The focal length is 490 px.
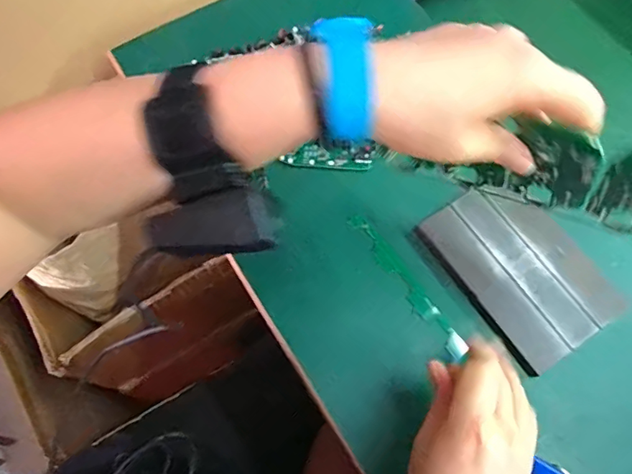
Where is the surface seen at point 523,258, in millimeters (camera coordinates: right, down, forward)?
(169, 17, 404)

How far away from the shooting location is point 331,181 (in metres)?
0.439

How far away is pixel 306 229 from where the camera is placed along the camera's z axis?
42.5 centimetres

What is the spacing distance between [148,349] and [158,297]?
146 mm

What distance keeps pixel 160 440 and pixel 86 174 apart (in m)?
0.323

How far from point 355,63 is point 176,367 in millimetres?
685

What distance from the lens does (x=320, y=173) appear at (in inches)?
17.42

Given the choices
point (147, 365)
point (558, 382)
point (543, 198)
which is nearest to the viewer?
point (543, 198)

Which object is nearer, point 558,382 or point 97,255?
point 558,382

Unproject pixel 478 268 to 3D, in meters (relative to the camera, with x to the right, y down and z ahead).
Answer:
(0.134, 0.026, 0.407)

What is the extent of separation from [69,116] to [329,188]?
23.9 cm

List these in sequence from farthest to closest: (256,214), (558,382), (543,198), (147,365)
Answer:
(147,365)
(558,382)
(543,198)
(256,214)

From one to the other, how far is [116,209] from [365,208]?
22.3 cm

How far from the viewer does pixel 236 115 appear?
0.776 feet

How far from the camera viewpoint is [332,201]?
1.420ft

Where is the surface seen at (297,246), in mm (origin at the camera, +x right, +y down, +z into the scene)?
(-16, 8, 422)

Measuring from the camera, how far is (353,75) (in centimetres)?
22.8

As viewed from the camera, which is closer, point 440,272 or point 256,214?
point 256,214

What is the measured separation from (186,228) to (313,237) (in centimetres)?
17.9

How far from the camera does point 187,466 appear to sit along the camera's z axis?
433 mm

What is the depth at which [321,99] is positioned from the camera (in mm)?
234

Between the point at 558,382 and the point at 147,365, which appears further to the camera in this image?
the point at 147,365

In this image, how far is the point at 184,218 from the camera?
25.9 centimetres
